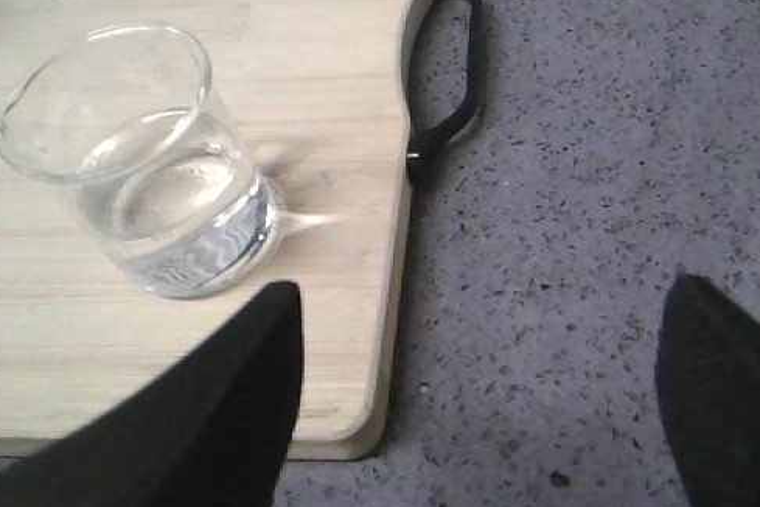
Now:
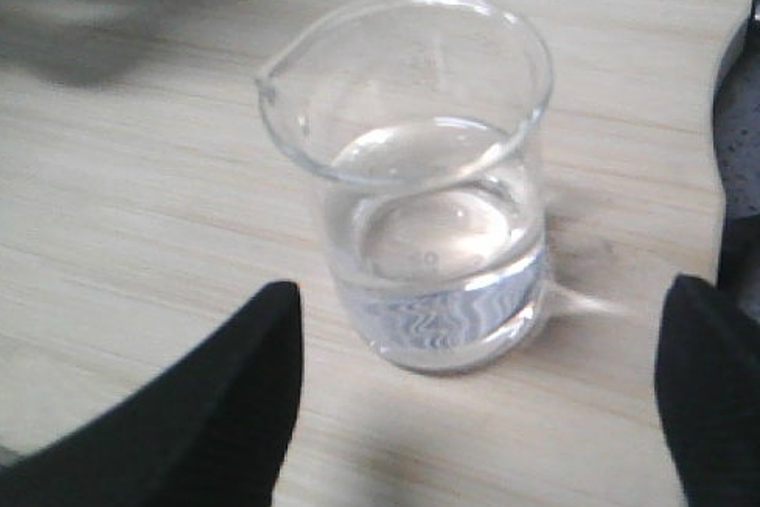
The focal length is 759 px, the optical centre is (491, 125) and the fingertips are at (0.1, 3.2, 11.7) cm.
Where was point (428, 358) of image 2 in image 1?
[192, 287]
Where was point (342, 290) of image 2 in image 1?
[113, 257]
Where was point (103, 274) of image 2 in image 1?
out of view
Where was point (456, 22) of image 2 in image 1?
[133, 44]
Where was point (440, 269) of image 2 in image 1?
[185, 221]
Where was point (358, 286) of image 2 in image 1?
[123, 252]
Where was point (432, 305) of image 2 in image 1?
[183, 249]
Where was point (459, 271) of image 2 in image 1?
[199, 218]
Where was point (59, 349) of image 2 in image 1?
out of view
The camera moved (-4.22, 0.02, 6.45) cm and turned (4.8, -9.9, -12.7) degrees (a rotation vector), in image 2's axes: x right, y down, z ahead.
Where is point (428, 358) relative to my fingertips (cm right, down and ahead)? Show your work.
Match in image 1: (192, 287)
Lens distortion: small
With the camera's turn undone = (192, 287) rotated by (-4.8, 9.9, 12.7) degrees = (297, 290)
Shift in x = 297 - 428 = -131 px
Pixels from centre = 297 - 491 = -194 px
Depth = (focal length * move right - pixels from centre * move ahead) / shift = (759 * (-4.22) - (-194) * 6.45) / (-131) = (-3202.98 - (-1251.3)) / (-131) = -1951.68 / (-131) = 14.9 cm
Right of the camera = (x - centre x) * depth / focal length = (428 - 491) * 14.9 / 759 = -1.2 cm
Down from the camera = (y - centre y) * depth / focal length = (358 - 125) * 14.9 / 759 = 4.6 cm
Offset = (right, down, depth) - fingertips = (-1.2, 4.6, 14.9) - (0.1, 3.2, 11.7) = (-1.3, 1.4, 3.2) cm
Between the fingers? no
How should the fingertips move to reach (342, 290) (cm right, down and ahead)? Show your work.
Match in image 1: (113, 257)
Lens distortion: small
With the camera's turn undone = (113, 257) rotated by (-4.8, 9.9, 12.7) degrees = (236, 243)
Shift in x = 236 - 342 = -106 px
Pixels from centre = 236 - 491 = -255 px
Depth = (focal length * move right - pixels from centre * move ahead) / shift = (759 * (-4.22) - (-255) * 6.45) / (-106) = (-3202.98 - (-1644.75)) / (-106) = -1558.23 / (-106) = 14.7 cm
Right of the camera = (x - centre x) * depth / focal length = (342 - 491) * 14.7 / 759 = -2.9 cm
Down from the camera = (y - centre y) * depth / focal length = (290 - 125) * 14.7 / 759 = 3.2 cm
Offset = (right, down, depth) - fingertips = (-2.9, 3.2, 14.7) - (0.1, 3.2, 11.7) = (-3.0, 0.0, 3.0) cm
Between the fingers? no
